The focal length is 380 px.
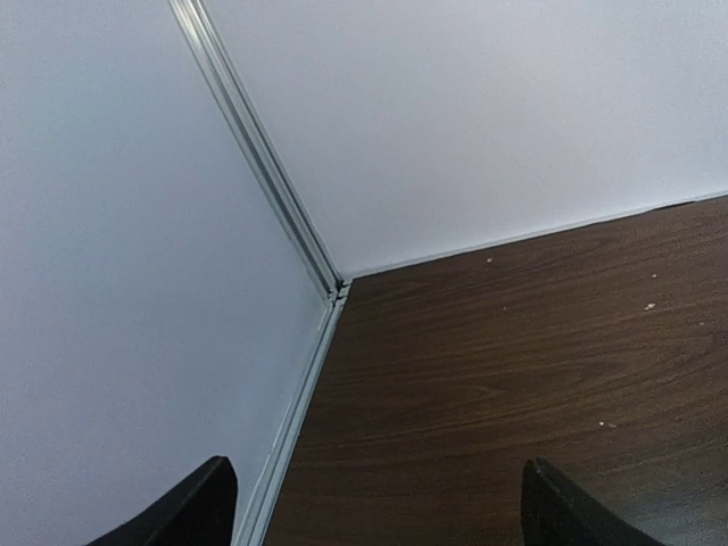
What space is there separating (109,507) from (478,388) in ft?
1.017

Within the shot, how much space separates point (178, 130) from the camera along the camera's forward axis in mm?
359

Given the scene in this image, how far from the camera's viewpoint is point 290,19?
39.1 centimetres

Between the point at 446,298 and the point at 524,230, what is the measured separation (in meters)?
0.159

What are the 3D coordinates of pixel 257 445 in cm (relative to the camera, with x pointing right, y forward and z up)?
(-11.7, 35.0, -16.1)

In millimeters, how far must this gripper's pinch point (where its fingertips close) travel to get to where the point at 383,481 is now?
216

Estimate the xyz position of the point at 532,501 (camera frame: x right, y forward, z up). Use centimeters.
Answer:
(4.3, 8.7, -5.9)

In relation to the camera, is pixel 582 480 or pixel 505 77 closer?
pixel 582 480

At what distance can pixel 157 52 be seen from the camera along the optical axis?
335 mm

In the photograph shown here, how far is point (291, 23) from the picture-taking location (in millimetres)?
394

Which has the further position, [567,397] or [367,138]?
[367,138]

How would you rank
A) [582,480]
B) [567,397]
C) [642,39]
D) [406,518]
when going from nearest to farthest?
[582,480], [406,518], [567,397], [642,39]

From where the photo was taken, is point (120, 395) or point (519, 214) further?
point (519, 214)

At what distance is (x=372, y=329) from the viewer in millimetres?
453

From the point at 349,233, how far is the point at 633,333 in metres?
0.399

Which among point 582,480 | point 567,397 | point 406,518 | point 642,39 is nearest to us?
point 582,480

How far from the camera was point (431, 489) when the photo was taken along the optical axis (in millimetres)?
261

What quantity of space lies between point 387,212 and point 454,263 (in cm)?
11.7

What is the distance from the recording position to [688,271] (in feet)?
1.020

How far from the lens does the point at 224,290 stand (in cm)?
38.5

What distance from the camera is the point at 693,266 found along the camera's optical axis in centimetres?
31.1

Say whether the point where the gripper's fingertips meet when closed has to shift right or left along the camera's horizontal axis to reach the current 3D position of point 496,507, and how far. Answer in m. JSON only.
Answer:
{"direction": "right", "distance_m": 0.085}

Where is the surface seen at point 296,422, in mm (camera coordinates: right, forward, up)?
(-80, 373, -142)

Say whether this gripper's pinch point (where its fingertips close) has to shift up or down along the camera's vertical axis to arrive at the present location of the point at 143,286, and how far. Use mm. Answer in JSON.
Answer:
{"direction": "up", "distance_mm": 52}

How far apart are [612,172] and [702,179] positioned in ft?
0.496

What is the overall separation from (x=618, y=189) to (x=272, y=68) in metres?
0.484

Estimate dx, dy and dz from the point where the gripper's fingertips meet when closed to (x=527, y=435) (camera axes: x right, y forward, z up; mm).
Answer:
(118, 173, -63)
